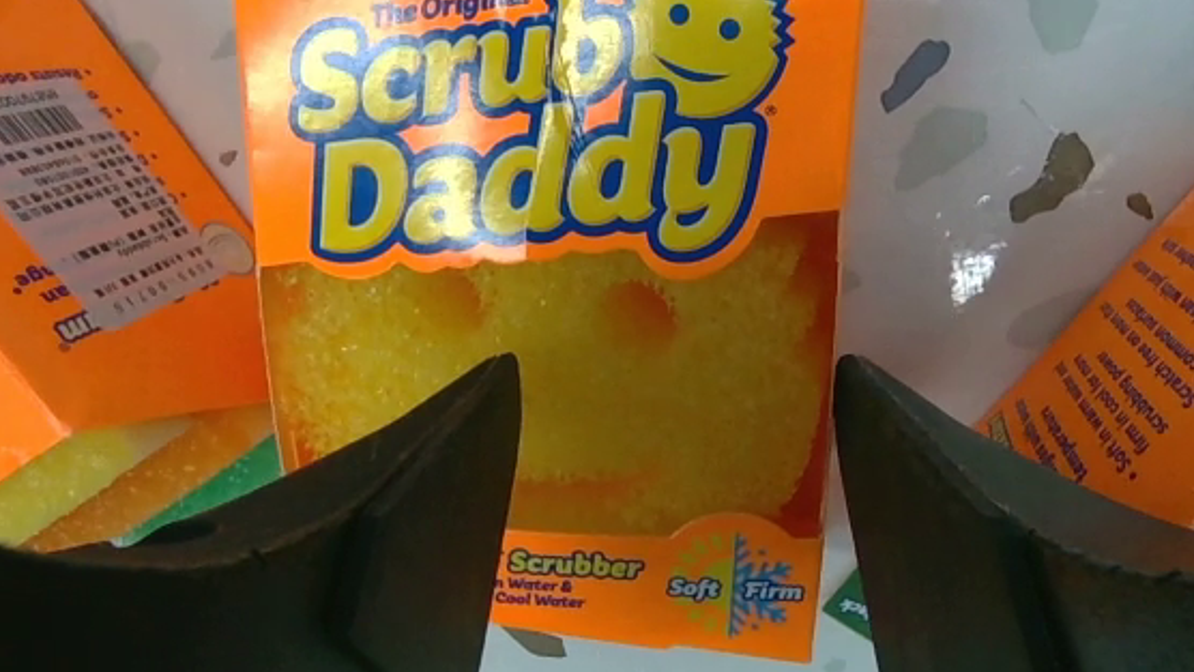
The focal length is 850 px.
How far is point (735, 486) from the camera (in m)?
0.144
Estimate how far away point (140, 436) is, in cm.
14.8
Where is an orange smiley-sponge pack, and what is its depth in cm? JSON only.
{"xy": [548, 101], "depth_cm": 13.2}
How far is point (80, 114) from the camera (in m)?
0.168
